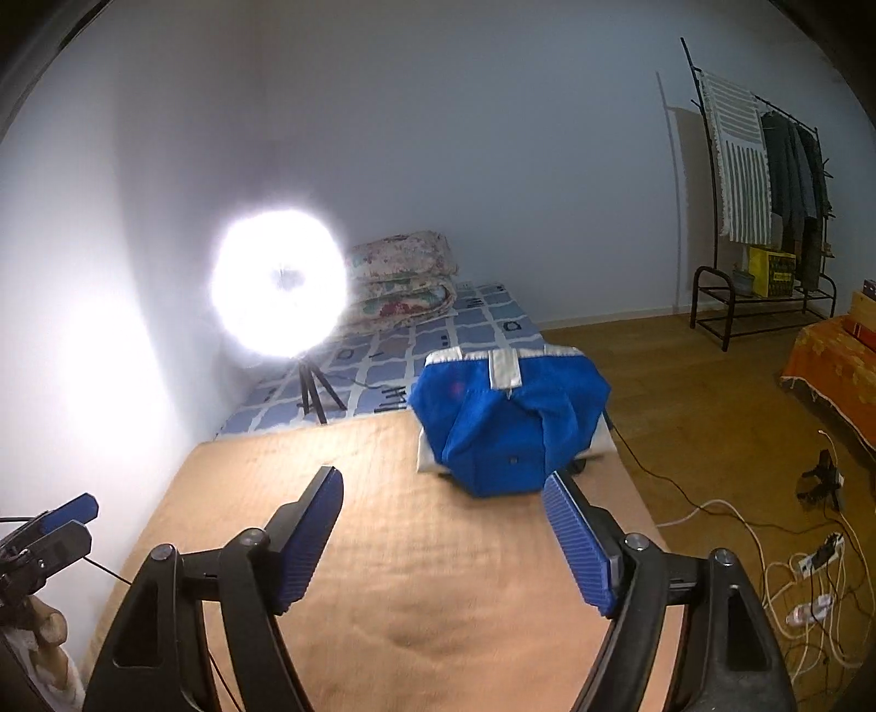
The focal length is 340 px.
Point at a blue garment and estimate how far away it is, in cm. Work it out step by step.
Position in the image: (500, 441)
Edges: (422, 424), (598, 419)
Apparent size = sqrt((598 - 422)^2 + (424 - 419)^2) = 176 px
Physical size ≈ 26.8 cm
Depth = focal length * physical size / apparent size = 340 * 26.8 / 176 = 51.8 cm
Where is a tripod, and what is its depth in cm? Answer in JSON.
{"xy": [308, 369], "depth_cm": 73.3}
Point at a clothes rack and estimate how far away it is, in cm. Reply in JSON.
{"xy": [719, 295], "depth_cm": 129.1}
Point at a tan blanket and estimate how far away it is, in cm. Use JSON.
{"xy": [442, 599], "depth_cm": 34.8}
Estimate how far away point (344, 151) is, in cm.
126.5
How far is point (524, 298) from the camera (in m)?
1.65
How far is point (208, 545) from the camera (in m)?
0.44
